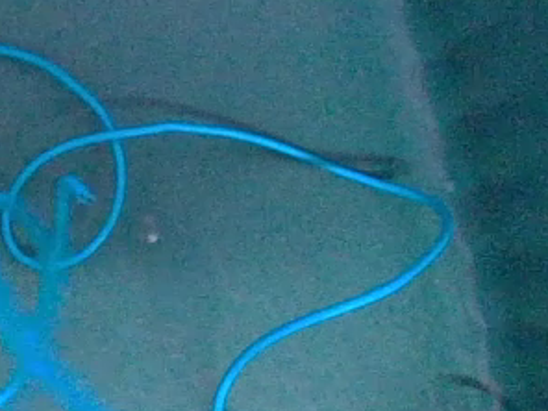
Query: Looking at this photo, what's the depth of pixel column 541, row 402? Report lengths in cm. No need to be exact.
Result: Close to 16 cm.
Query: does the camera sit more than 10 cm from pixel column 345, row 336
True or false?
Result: true
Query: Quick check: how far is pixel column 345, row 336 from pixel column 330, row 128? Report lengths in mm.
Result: It's about 47 mm.
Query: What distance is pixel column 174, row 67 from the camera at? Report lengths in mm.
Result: Close to 162 mm.
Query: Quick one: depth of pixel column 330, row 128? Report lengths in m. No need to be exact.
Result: It's roughly 0.17 m from the lens.
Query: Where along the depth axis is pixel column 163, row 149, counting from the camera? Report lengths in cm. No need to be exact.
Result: Depth: 16 cm.
